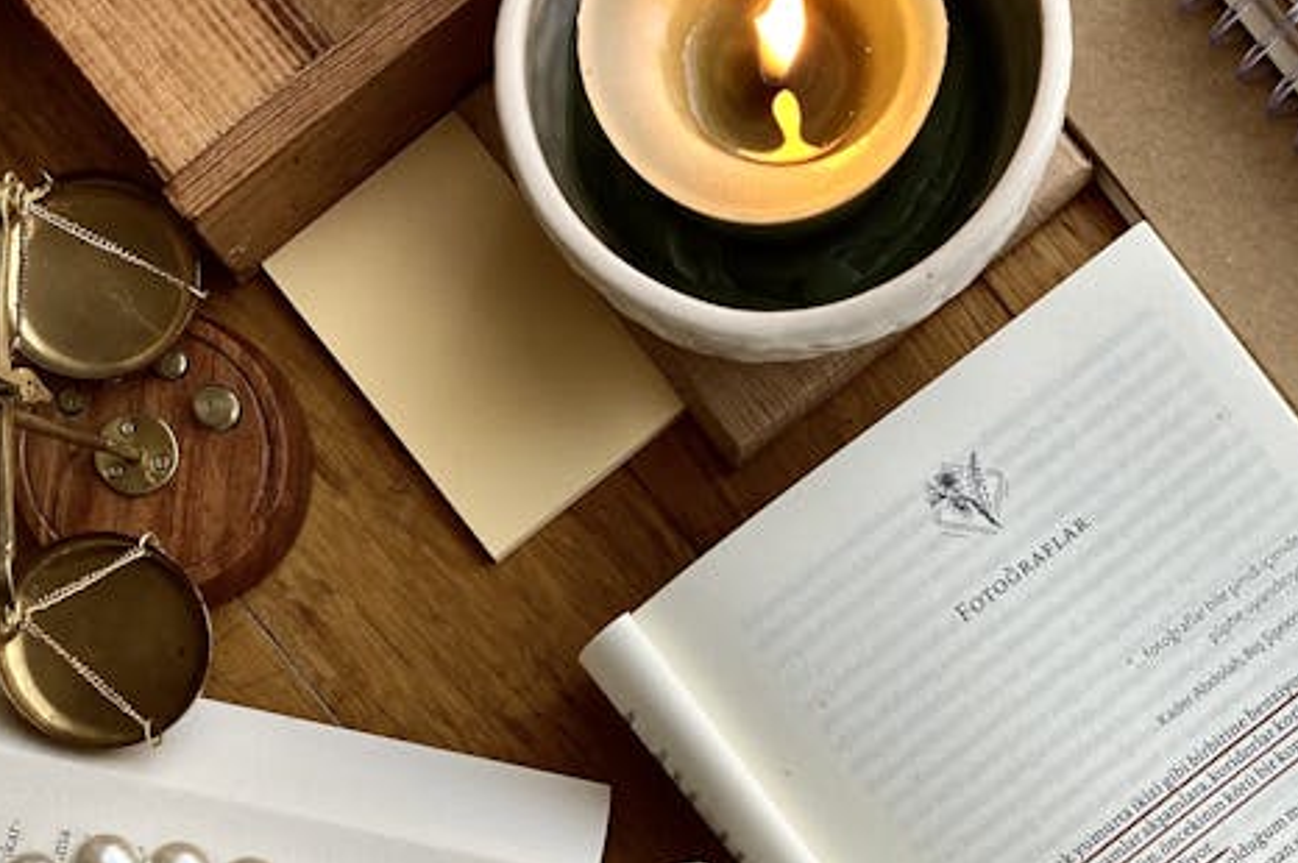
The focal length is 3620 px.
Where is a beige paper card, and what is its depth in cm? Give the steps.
Position in the image: (474, 338)
Endpoints: (360, 190), (589, 488)
Span in pixels = √((589 − 360)² + (488 − 190)²) = 376 px
Real span ≈ 7.1 cm
Depth = focal length × real span / span in pixels = 3620 × 7.1 / 376 = 68.4 cm
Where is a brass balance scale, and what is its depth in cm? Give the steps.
Position in the image: (115, 466)
Endpoints: (79, 176), (149, 741)
Span in pixels = √((149 − 79)² + (741 − 176)²) = 569 px
Real span ≈ 10.8 cm
Depth = focal length × real span / span in pixels = 3620 × 10.8 / 569 = 68.7 cm
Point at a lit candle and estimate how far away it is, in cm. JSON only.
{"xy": [761, 37], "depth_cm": 63.5}
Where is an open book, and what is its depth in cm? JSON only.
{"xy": [1168, 825], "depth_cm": 68.2}
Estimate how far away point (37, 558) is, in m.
0.69
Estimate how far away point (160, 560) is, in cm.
68.5
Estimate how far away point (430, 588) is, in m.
0.70
